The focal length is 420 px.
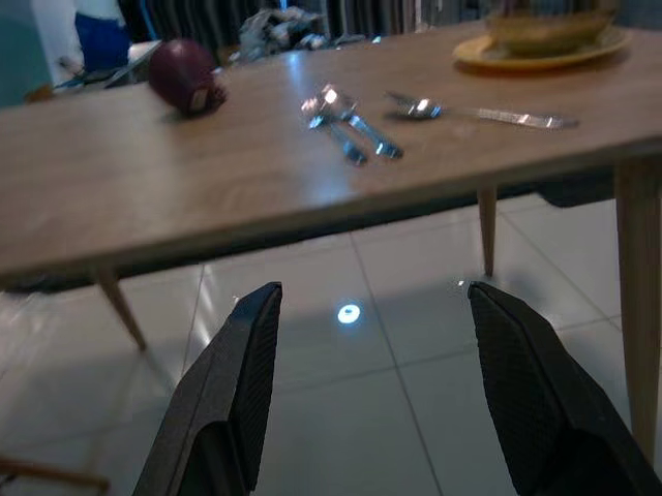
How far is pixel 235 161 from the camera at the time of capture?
0.36 m

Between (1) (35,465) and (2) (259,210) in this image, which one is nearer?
(2) (259,210)

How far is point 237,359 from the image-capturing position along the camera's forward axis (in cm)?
7.7

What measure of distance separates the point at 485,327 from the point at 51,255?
0.28 meters

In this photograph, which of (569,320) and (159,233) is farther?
(569,320)

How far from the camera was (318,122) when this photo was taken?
0.41 meters

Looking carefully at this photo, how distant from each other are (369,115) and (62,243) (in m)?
0.28

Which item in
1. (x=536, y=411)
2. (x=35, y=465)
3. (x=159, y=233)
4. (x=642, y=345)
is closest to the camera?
(x=536, y=411)

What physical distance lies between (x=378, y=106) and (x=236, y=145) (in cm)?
14.9

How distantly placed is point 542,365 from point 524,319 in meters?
0.01

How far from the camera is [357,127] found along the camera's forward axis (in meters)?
0.38

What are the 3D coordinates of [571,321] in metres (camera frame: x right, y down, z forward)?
(0.604, 0.197, 1.060)

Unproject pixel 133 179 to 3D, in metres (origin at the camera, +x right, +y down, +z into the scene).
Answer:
(-0.174, -0.057, 0.370)

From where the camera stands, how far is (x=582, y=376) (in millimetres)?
74

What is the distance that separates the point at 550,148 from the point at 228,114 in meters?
0.36

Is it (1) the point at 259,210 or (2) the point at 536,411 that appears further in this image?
(1) the point at 259,210

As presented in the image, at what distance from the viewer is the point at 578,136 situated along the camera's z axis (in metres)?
0.30

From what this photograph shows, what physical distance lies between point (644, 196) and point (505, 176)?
0.27 m

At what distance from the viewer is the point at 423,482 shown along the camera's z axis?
31.21 inches

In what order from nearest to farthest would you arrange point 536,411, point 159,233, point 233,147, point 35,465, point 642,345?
point 536,411 → point 159,233 → point 233,147 → point 642,345 → point 35,465

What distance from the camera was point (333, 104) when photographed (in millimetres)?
410

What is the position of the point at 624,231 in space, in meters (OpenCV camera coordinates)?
(0.354, -0.014, 0.509)

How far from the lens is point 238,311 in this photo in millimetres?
101
